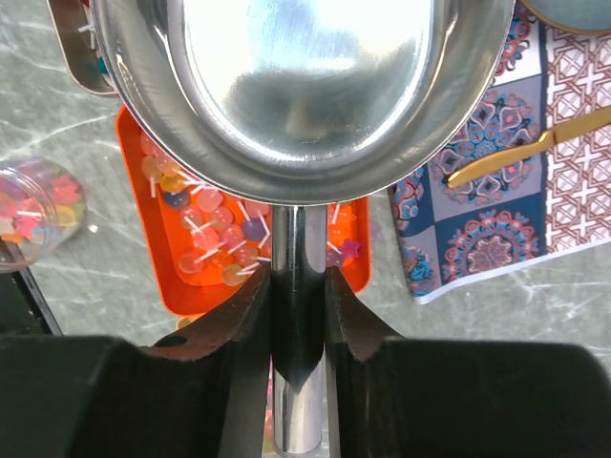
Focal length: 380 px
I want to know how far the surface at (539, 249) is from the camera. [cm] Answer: 40 cm
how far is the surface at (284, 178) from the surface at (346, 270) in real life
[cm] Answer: 27 cm
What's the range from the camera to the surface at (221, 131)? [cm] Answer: 12 cm
